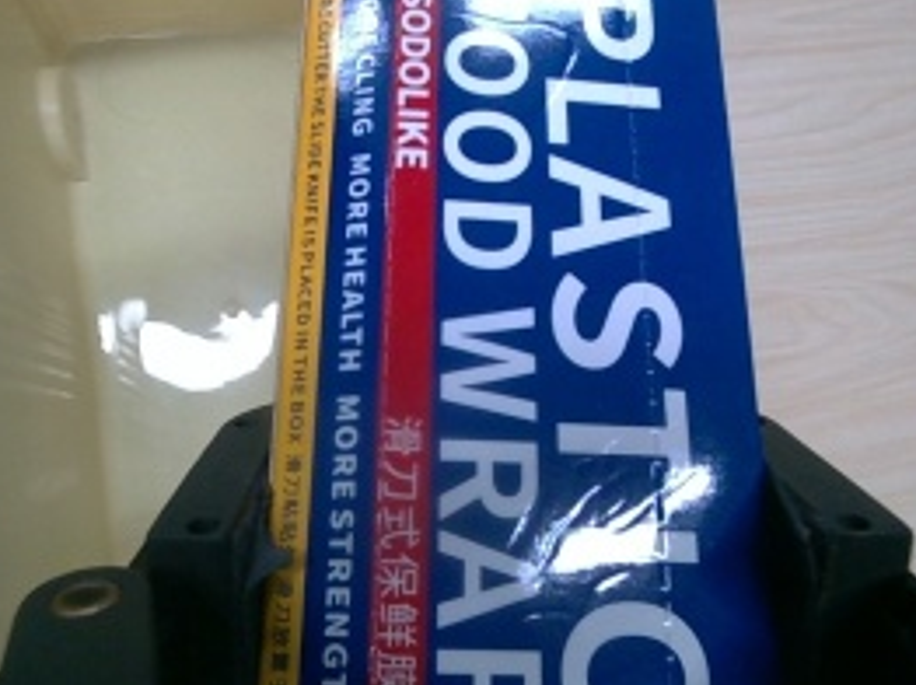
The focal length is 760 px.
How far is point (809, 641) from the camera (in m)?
0.08
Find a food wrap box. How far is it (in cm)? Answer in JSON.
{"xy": [522, 669], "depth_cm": 7.8}
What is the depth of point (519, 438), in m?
0.09
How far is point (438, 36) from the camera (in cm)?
10.4
